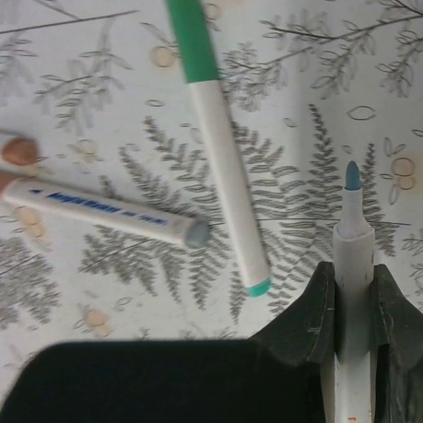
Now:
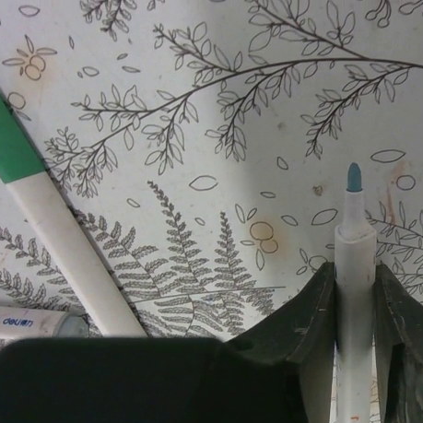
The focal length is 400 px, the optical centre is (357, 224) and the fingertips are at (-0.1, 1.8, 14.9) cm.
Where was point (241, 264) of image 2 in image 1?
[375, 197]
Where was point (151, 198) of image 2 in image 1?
[308, 120]
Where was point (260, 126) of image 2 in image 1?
out of view
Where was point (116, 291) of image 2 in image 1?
[250, 205]
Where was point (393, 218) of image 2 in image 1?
out of view
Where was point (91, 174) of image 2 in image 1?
[259, 90]
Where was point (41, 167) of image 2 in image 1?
[215, 76]
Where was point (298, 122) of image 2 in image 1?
out of view
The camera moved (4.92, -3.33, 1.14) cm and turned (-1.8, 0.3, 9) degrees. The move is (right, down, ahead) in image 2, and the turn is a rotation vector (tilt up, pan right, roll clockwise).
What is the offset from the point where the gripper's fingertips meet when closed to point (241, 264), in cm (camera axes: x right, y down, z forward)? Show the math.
In image 1: (375, 197)
Lens distortion: small
Without the rotation = (375, 197) rotated by (1.8, -0.3, -9) degrees = (368, 182)
Disparity in x = 368 - 241 = 127 px
Pixels from centre = 368 - 357 = 11 px
Depth = (focal length * move right - pixels from centre * move ahead) / disparity = (400 * 4.92 - 11 * 1.14) / 127 = (1968 - 12.54) / 127 = 1955.46 / 127 = 15.4 cm
Right of the camera = (x - centre x) * depth / focal length = (241 - 357) * 15.4 / 400 = -4.5 cm
Down from the camera = (y - centre y) * depth / focal length = (264 - 224) * 15.4 / 400 = 1.5 cm
Offset = (right, down, depth) - fingertips = (-4.5, 1.5, 15.4) - (-0.1, 1.8, 14.9) = (-4.4, -0.3, 0.5) cm
Between the fingers? maybe
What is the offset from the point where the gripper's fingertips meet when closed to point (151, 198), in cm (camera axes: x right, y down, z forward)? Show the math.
In image 1: (308, 120)
Lens distortion: small
Without the rotation = (308, 120) rotated by (1.8, -0.3, -9) degrees = (289, 116)
Disparity in x = 289 - 151 = 138 px
Pixels from centre = 289 - 357 = -68 px
Depth = (focal length * move right - pixels from centre * move ahead) / disparity = (400 * 4.92 - (-68) * 1.14) / 138 = (1968 - (-77.52)) / 138 = 2045.52 / 138 = 14.8 cm
Right of the camera = (x - centre x) * depth / focal length = (151 - 357) * 14.8 / 400 = -7.6 cm
Down from the camera = (y - centre y) * depth / focal length = (198 - 224) * 14.8 / 400 = -1.0 cm
Offset = (right, down, depth) - fingertips = (-7.6, -1.0, 14.8) - (-0.1, 1.8, 14.9) = (-7.5, -2.8, -0.1) cm
Between the fingers? no
